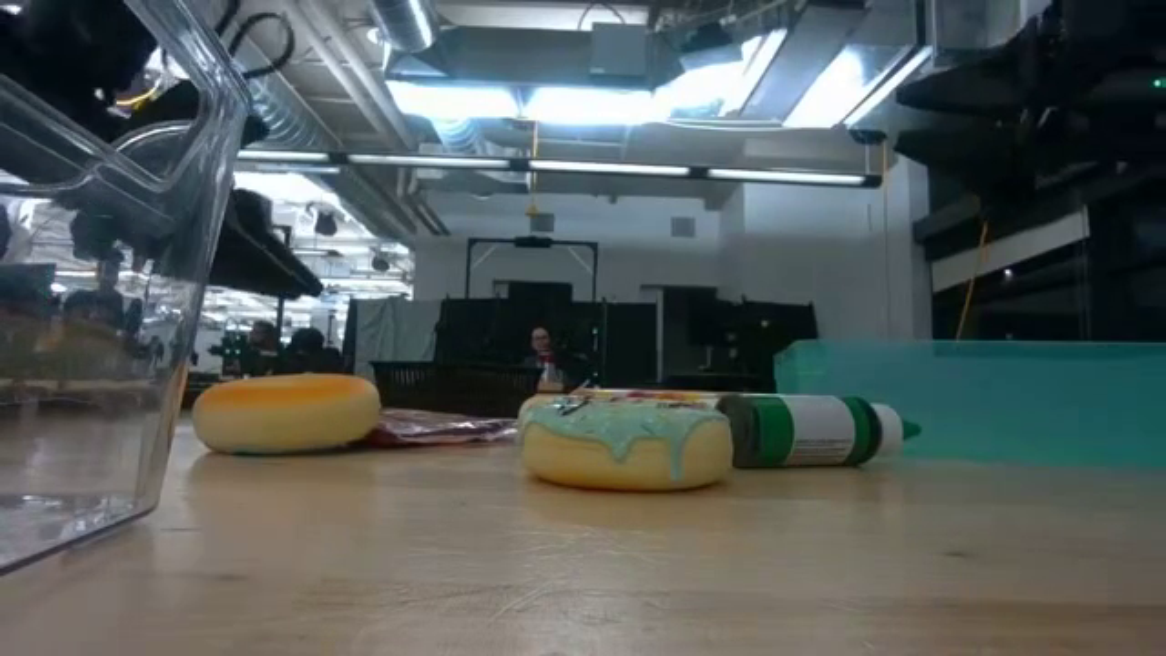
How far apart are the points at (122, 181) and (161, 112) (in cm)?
8.5
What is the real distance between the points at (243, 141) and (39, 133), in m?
0.102
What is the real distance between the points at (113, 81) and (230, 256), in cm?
13.6
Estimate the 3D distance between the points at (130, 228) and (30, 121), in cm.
7.4
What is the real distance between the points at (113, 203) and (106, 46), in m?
0.124
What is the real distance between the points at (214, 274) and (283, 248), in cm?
6.5
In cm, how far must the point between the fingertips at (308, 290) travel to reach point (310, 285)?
2.0
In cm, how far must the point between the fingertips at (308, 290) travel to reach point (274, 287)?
3.1
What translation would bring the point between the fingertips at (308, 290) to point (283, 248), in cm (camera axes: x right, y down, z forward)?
-2.5, -3.0, 1.5
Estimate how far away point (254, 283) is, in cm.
36.2
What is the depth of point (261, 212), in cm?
41.3
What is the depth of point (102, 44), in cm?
34.1
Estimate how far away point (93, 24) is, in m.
0.335
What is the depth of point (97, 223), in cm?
28.9
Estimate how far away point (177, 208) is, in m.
0.328
